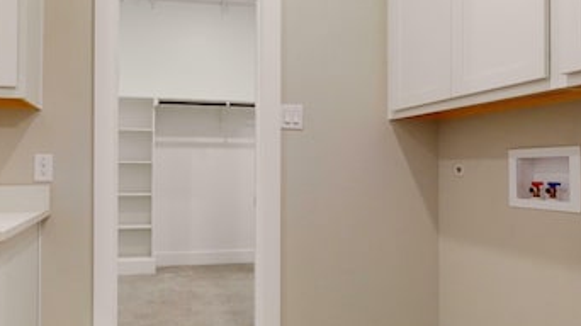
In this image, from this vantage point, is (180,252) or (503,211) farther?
(180,252)

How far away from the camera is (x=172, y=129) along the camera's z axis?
445 centimetres

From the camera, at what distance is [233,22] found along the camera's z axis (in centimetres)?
466

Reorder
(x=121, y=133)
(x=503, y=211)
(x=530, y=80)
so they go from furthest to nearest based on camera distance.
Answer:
1. (x=121, y=133)
2. (x=503, y=211)
3. (x=530, y=80)

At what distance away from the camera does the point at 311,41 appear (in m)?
2.19

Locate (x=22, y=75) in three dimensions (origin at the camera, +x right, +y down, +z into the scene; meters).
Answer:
(-0.95, -0.31, 1.47)

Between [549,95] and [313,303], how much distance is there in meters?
1.24

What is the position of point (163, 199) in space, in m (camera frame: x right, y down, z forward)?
(-1.29, 0.37, 4.41)

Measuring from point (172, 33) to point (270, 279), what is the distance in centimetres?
314

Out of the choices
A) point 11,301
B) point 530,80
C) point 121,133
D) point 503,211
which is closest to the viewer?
point 11,301

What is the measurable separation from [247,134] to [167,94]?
931mm

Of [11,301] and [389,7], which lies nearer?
[11,301]

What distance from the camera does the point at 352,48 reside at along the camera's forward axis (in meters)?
2.28

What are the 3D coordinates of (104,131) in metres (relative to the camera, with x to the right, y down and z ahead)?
(-0.79, -0.13, 1.82)

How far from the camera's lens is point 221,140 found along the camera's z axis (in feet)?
15.3

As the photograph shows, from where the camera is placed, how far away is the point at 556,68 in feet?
5.09

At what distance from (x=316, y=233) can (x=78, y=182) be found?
1102 millimetres

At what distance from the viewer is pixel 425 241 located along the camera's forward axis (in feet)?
7.87

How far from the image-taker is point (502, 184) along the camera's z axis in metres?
2.07

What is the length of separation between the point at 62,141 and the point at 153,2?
116 inches

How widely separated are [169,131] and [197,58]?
0.80 m

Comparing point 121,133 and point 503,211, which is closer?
point 503,211

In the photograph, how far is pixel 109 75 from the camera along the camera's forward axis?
1827mm
